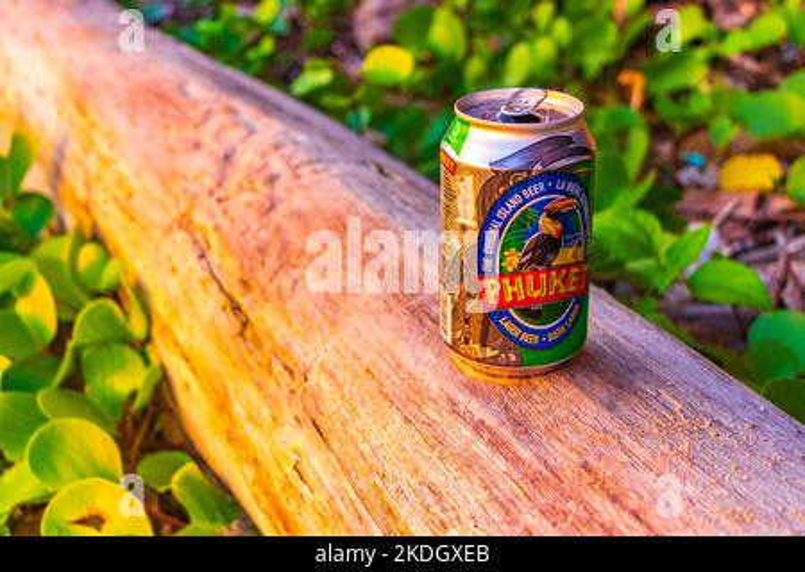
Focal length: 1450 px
What is the true 3D distance from the phuket beer can at (516, 231) to the green leaf at (95, 512)? I need it in m.
Looks like 0.254 m.
checking depth order, the phuket beer can at (516, 231) or the green leaf at (95, 512) nearer the camera?
the phuket beer can
Find the depth of the can pull tab. I need it in m.
Its depth is about 0.620 m.
Please estimate how far the can top at (519, 108) lies from the can pull tab at (523, 106). I need it in m.
Close to 0.003 m.
Find out if the can top is farther than 0.8 m from the camera
(yes/no)
No.
